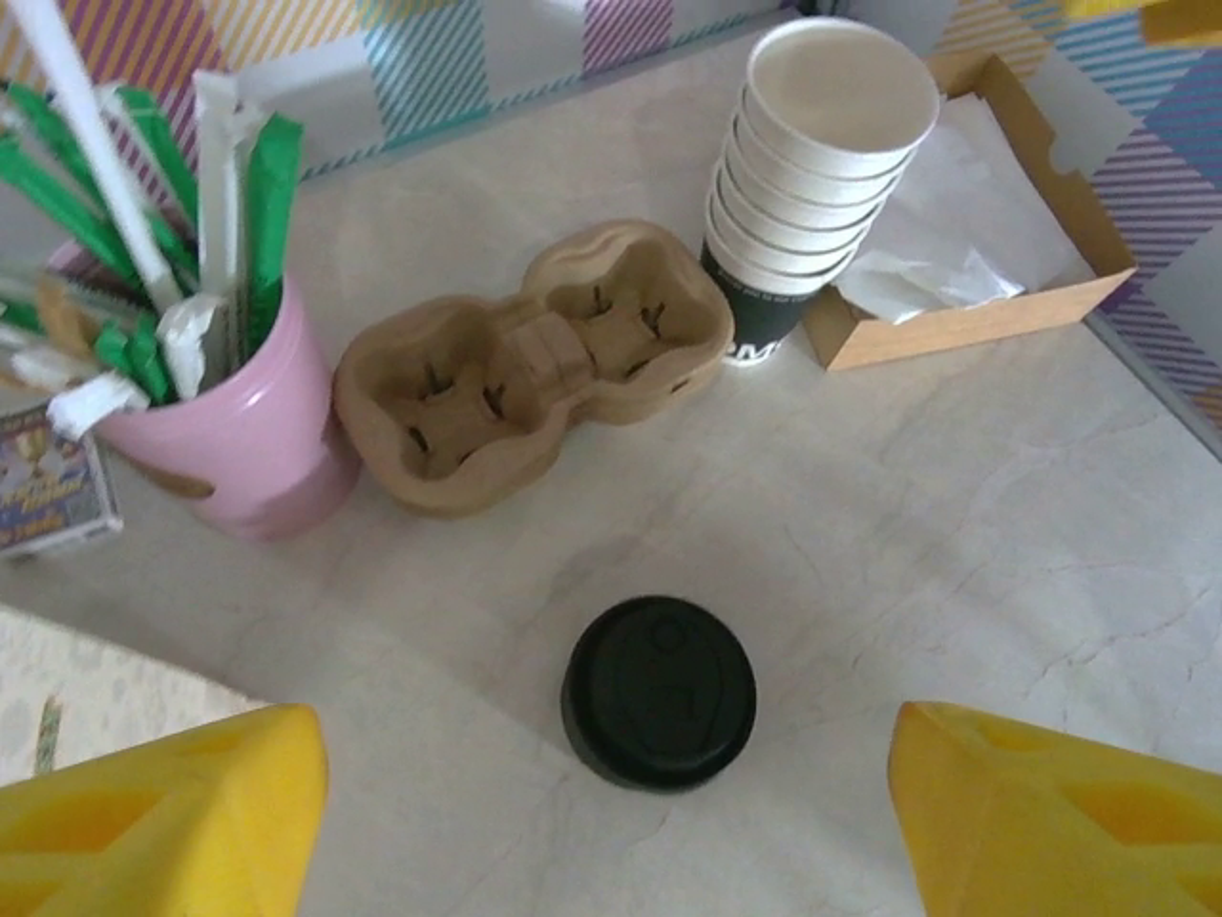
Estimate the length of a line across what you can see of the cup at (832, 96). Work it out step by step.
Real size ≈ 8.7 cm
Edge pixels: (747, 75), (934, 122)
Apparent size = √((934 - 747)² + (122 - 75)²) = 193 px
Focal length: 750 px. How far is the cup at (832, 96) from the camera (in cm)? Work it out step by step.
Depth = focal length × real size / apparent size = 750 × 8.7 / 193 = 33.8 cm
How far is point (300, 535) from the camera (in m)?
0.427
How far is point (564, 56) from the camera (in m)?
0.595
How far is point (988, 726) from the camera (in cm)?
8.2
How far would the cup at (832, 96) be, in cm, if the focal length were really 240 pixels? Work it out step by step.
Depth = focal length × real size / apparent size = 240 × 8.7 / 193 = 10.8 cm
